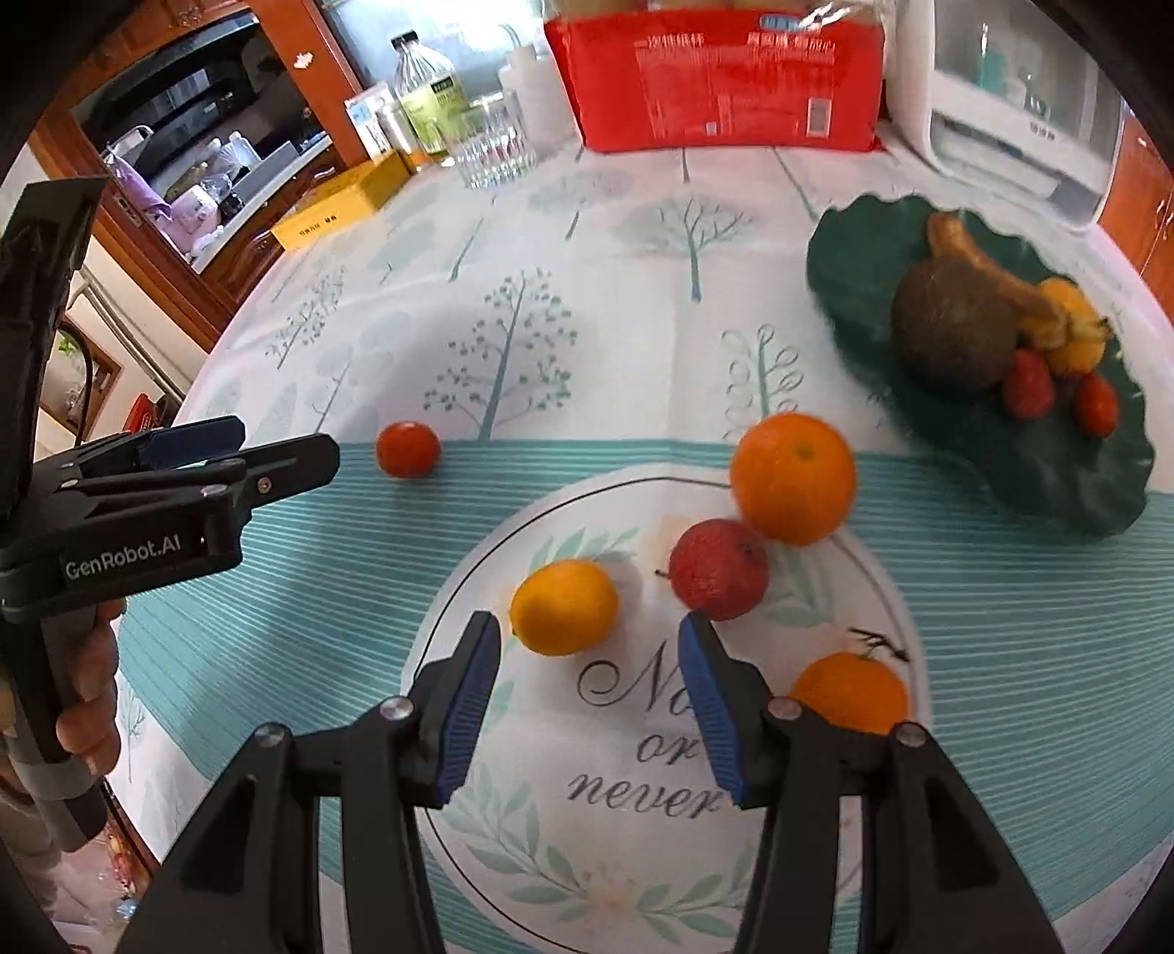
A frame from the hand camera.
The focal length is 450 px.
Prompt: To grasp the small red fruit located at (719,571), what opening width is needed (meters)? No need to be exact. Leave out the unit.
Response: 0.03

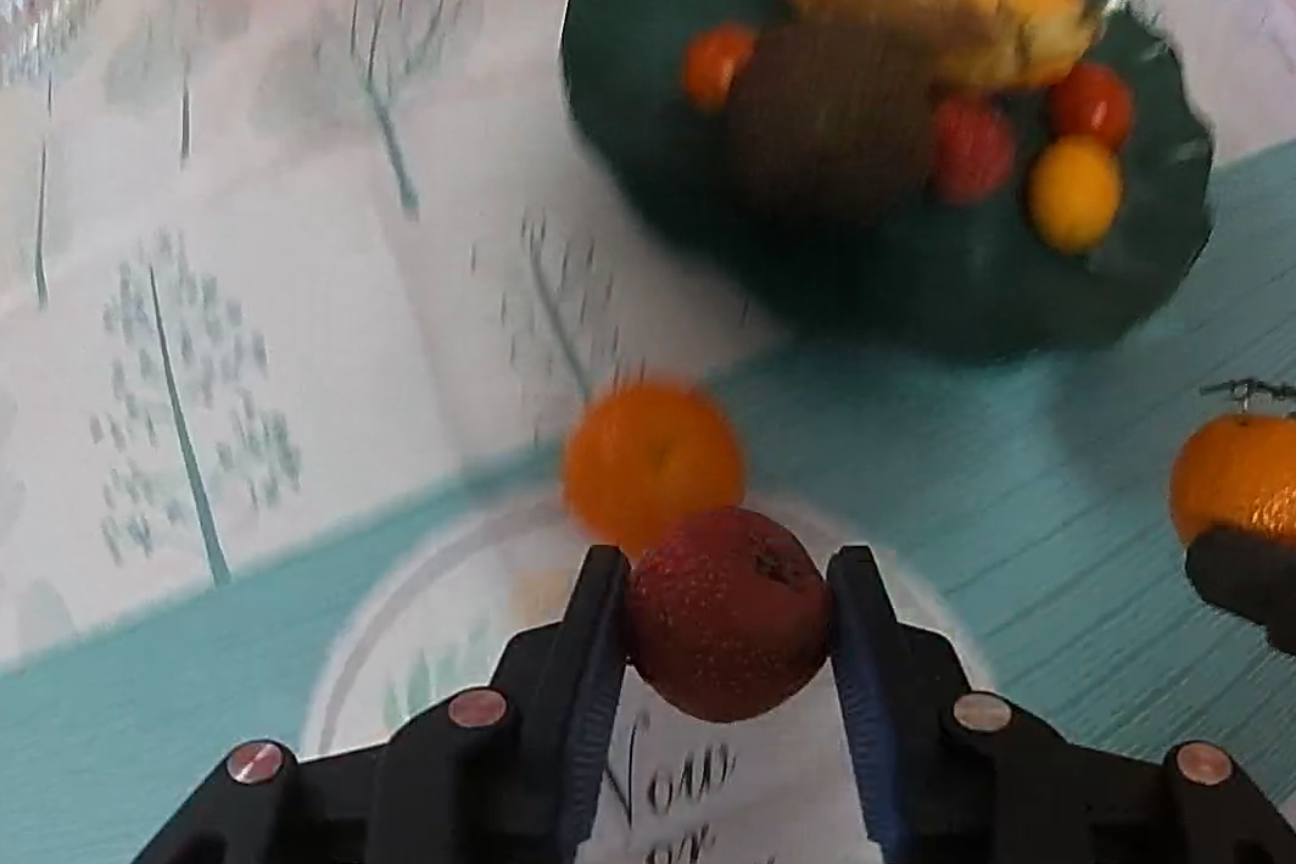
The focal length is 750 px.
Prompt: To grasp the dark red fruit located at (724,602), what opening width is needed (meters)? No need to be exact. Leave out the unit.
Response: 0.03

